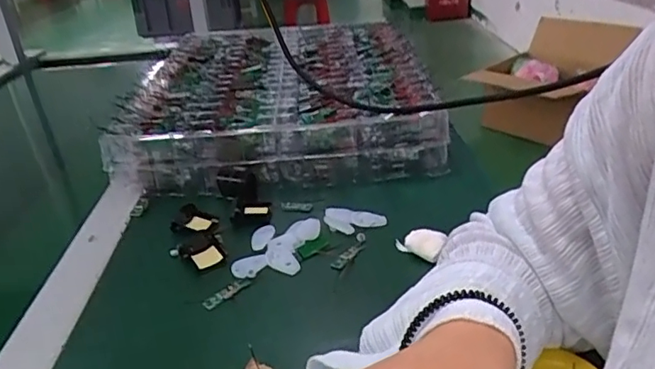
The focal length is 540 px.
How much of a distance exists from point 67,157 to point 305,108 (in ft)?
2.385

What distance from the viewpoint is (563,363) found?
1.086 feet

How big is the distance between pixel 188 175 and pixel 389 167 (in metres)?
0.237

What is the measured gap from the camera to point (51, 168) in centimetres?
121.5

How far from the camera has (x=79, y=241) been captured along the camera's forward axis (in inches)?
21.49

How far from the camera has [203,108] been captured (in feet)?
2.262

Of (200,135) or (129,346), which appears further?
(200,135)

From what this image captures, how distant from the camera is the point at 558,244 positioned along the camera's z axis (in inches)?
11.79

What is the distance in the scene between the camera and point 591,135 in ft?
0.905

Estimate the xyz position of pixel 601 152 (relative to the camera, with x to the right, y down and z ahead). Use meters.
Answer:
(0.138, -0.016, 0.270)

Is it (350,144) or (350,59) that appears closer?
(350,144)

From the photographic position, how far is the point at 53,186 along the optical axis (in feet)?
4.098

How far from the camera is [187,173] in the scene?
0.630m

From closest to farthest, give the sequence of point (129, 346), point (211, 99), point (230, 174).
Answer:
1. point (129, 346)
2. point (230, 174)
3. point (211, 99)

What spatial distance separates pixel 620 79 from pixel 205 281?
36.5 centimetres

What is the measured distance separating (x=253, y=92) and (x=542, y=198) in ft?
1.755

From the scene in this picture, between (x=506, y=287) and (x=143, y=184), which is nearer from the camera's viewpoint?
(x=506, y=287)

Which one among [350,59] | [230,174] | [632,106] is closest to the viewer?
[632,106]

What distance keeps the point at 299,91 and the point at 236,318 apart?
38.5 centimetres

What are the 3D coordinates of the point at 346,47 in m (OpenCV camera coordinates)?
(0.032, -0.234, 0.919)

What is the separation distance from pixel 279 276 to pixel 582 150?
287 millimetres

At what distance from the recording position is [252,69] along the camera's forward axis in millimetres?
894

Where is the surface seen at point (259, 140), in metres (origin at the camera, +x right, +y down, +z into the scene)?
(-0.081, -0.052, 0.632)
